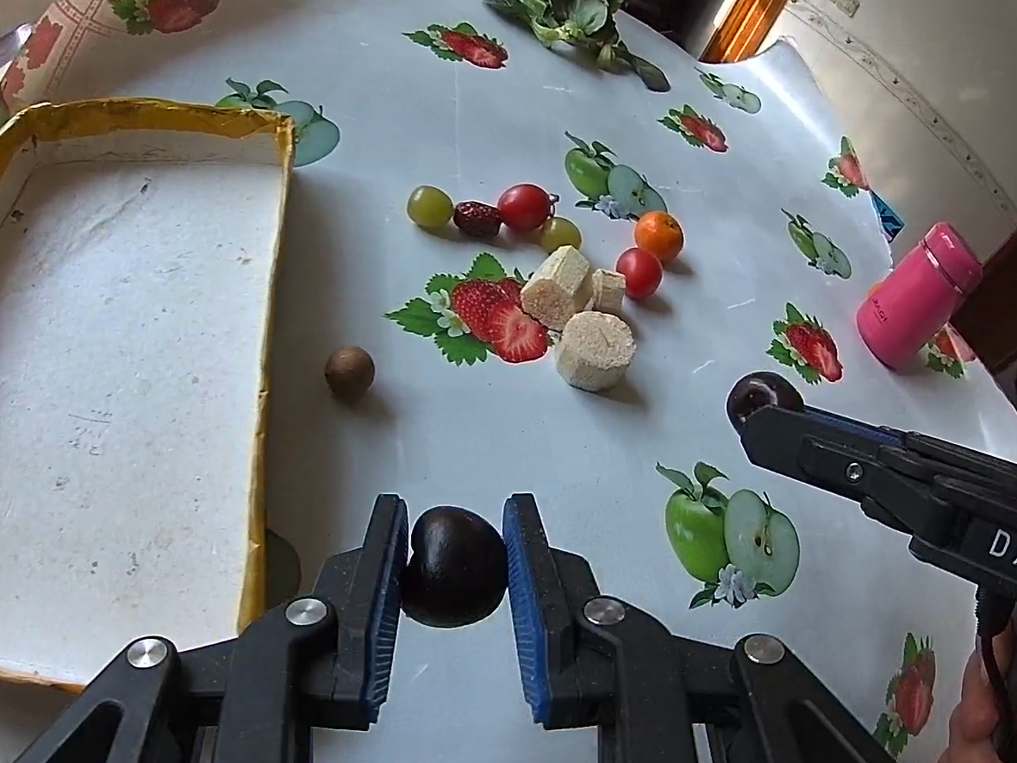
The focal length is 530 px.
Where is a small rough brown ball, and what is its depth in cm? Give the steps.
Pixel: (352, 365)
Edges: (334, 393), (365, 351)
Size in the image = √((365 - 334)² + (393 - 351)²) = 52 px
Actual size ≈ 2.2 cm
Depth = focal length × actual size / size in the image = 530 × 2.2 / 52 = 22.4 cm
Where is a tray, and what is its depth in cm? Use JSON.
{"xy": [79, 319], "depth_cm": 21.0}
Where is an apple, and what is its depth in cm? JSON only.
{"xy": [759, 537], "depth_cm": 23.4}
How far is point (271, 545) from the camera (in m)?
0.187
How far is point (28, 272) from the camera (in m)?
0.211
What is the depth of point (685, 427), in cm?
26.7
